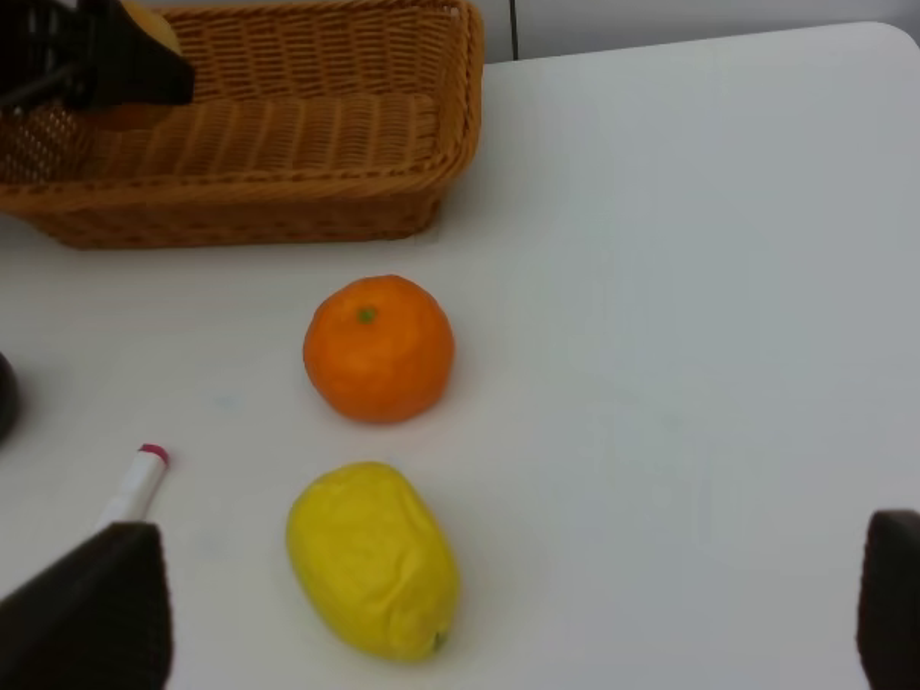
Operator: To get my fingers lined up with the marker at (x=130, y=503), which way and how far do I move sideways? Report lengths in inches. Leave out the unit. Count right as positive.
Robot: -6.5
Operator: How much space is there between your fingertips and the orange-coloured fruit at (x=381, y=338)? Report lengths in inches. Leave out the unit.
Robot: 11.9
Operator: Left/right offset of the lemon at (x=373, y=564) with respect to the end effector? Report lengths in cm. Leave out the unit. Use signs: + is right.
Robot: -4.5
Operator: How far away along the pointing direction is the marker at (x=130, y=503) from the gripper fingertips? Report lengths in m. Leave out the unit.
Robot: 0.263
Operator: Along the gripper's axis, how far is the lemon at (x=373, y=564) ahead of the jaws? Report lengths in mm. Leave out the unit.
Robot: 186
